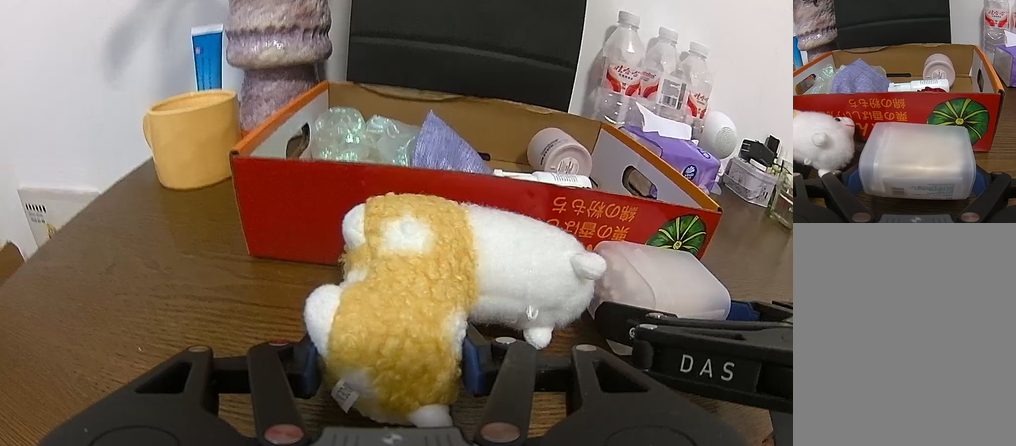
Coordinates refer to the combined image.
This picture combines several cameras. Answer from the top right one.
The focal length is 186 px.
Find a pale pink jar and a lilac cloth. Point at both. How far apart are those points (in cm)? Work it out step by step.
Pale pink jar: at (939, 68), depth ≈ 30.0 cm
Lilac cloth: at (857, 79), depth ≈ 27.4 cm
Gap across the image ≈ 13.3 cm
Depth gap = 30.0 − 27.4 = 2.6 cm
Total distance = √(gap across the image² + depth gap²) = √(13.3² + 2.6²) = 13.6 cm
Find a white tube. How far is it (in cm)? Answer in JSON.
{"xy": [921, 85], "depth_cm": 28.3}
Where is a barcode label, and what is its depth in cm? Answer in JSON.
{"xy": [898, 191], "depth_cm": 11.2}
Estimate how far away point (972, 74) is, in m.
0.344
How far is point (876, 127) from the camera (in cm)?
14.0
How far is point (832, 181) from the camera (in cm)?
8.1
